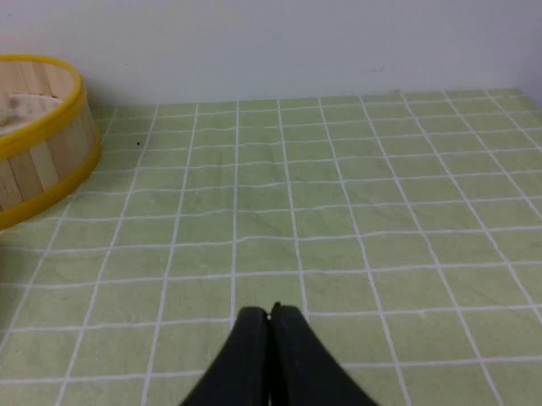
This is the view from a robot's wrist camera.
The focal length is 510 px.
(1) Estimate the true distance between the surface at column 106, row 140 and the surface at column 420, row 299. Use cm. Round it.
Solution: They're about 36 cm apart.
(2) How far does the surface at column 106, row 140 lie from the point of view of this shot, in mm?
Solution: About 540 mm from the camera.
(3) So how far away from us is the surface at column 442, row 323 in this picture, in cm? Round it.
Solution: The depth is 32 cm.
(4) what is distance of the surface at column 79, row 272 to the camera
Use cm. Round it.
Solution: It's roughly 37 cm from the lens.
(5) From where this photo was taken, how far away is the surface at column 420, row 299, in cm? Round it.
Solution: Its depth is about 33 cm.
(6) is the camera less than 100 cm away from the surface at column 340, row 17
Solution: yes
